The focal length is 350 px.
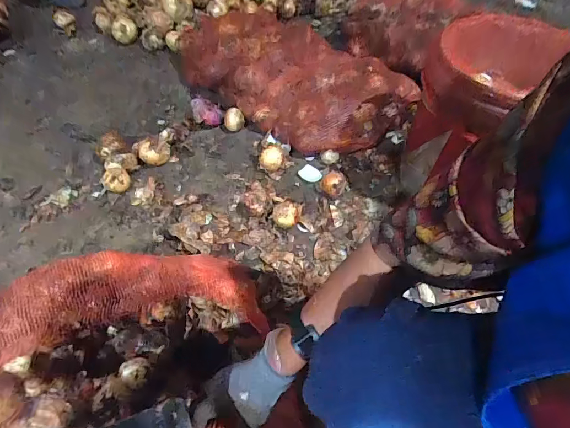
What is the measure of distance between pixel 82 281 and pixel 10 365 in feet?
0.507

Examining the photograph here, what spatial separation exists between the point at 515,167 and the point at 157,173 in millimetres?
870

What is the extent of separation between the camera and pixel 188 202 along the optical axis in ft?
2.869

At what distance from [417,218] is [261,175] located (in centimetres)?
63.8

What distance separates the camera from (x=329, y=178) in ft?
2.973

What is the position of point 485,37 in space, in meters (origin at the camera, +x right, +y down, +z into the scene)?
(0.422, -0.371, 0.743)

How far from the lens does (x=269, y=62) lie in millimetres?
991

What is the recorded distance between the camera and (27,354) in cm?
55.5

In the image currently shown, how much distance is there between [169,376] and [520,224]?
564 mm

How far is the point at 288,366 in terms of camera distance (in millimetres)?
439

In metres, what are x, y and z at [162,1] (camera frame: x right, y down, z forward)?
(-0.442, -0.767, 1.281)

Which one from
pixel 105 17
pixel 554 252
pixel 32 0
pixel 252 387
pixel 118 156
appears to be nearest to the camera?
pixel 554 252

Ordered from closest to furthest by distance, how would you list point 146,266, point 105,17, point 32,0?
1. point 146,266
2. point 105,17
3. point 32,0

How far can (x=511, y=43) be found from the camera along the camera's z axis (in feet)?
2.545

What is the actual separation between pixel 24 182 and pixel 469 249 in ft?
3.450

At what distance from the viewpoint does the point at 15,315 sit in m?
0.554

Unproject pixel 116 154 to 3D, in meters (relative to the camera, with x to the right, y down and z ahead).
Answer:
(-0.431, -0.151, 0.903)

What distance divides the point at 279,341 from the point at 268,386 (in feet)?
0.192

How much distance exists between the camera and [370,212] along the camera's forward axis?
884 mm

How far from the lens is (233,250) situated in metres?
0.816

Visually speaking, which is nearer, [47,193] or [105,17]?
[47,193]

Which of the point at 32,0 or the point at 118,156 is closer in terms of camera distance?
the point at 118,156

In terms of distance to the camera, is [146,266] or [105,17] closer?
[146,266]
